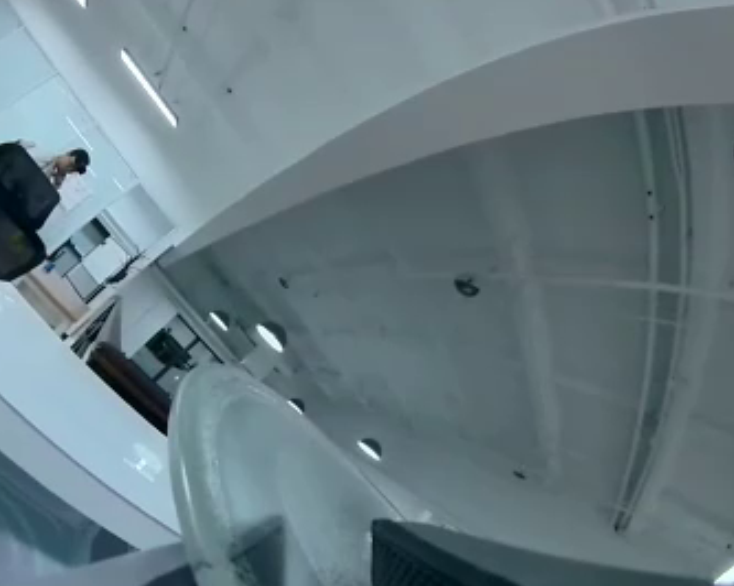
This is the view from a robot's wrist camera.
I want the one farther from the camera, the surface at (42, 459) or the surface at (422, 144). Answer in a sentence. That would be the surface at (422, 144).
1.6 metres — is the surface at (470, 131) closer than that to the camera? yes
The surface at (333, 183) or the surface at (358, 146), which one's closer? Tell me briefly. Should be the surface at (358, 146).
Which is closer to the camera if you compare the surface at (111, 353) and the surface at (331, 148)? Answer in a sentence. The surface at (111, 353) is closer to the camera.
